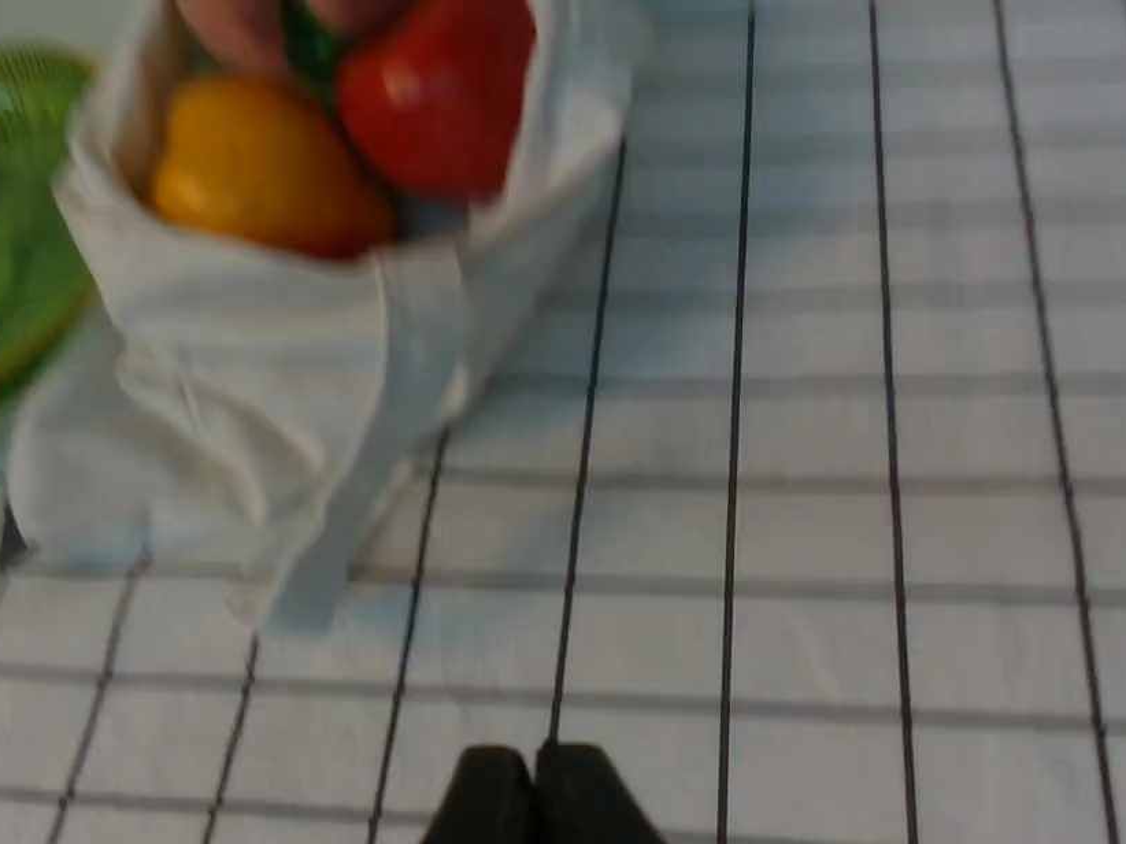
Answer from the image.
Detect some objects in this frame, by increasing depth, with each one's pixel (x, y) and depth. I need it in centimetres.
1. orange bell pepper: [260, 162]; 40.0 cm
2. red bell pepper: [433, 103]; 40.0 cm
3. white plastic bag: [255, 410]; 41.2 cm

